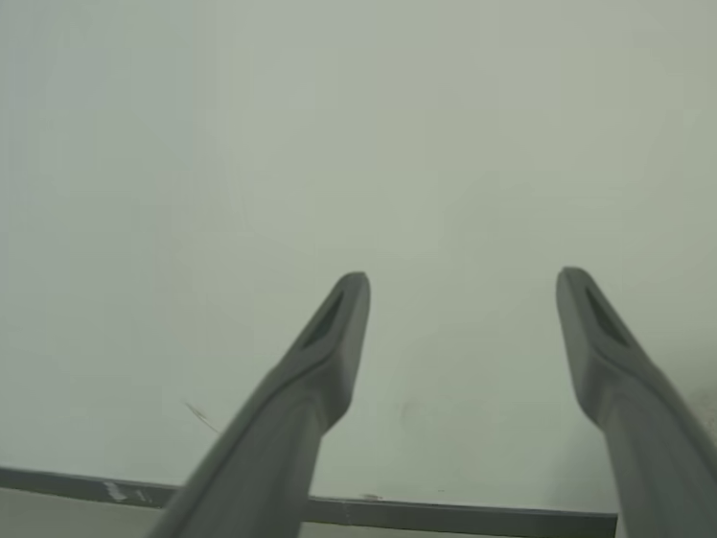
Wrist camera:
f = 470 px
Question: What's the straight distance from the surface at (311, 366) over to the dark baseboard at (448, 516)? Report lengths in cm. A rough figure will do. Digits only.
Answer: 56

Question: How far is the surface at (361, 12) from where the picture was taken? Report lengths in cm. A rough figure will do. Digits only.
Answer: 33

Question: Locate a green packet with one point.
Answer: No green packet visible.

Question: Work out how far the pale wall at (401, 117) is from the surface at (82, 136). Report lengths in cm. A rough figure will do. Digits only.
Answer: 29

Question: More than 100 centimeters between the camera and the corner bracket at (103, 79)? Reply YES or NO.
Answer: Corner bracket not visible.

Question: Okay, the surface at (186, 21) versus the surface at (278, 483): which one's closer to the camera?
Answer: surface at (278, 483)

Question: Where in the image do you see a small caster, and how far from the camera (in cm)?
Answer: Not in view.

